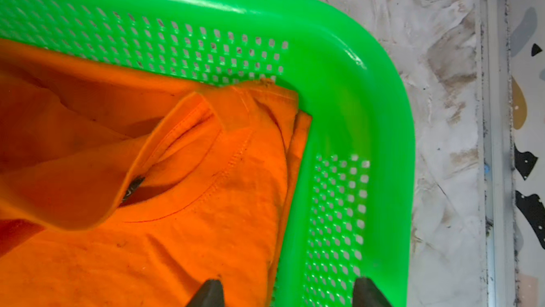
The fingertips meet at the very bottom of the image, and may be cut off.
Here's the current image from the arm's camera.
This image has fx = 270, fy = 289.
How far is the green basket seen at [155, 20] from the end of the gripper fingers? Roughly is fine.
Around 14 cm.

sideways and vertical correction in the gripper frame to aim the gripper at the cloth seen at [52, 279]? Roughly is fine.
15 cm to the left; 7 cm down.

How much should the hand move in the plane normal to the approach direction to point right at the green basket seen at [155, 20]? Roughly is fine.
7 cm to the left; 7 cm up.

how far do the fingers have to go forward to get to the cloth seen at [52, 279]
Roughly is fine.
Around 5 cm.

